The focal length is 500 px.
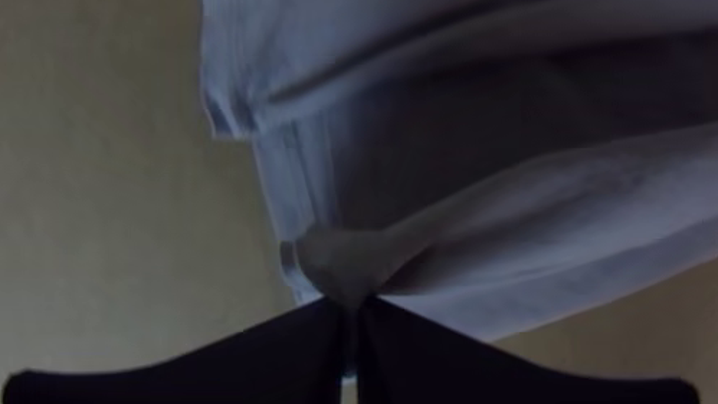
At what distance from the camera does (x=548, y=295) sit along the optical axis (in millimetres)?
219

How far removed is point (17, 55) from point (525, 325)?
0.264m

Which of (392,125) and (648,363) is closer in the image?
(392,125)

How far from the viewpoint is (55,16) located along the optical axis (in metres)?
0.177

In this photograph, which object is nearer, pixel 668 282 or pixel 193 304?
pixel 193 304

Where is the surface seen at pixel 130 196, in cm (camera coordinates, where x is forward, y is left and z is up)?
(19.3, 9.5, 0.2)

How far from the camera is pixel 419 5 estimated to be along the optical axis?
18.5 cm

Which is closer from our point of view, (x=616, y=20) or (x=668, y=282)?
(x=616, y=20)

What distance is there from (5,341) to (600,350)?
0.303m

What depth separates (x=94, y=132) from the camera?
187 millimetres

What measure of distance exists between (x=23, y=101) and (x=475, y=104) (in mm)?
195

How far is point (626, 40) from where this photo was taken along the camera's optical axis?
7.96 inches

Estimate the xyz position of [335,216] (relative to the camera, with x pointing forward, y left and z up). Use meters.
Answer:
(0.194, 0.009, -0.006)

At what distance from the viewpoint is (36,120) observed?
183 millimetres

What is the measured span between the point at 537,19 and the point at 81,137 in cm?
20.0

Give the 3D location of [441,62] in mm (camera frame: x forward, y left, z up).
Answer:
(191, -33, 55)

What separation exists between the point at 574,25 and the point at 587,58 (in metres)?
0.016

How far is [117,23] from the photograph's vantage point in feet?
0.597

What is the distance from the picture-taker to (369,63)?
0.611ft

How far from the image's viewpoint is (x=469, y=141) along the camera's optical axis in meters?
0.192

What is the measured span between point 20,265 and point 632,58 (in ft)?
0.988
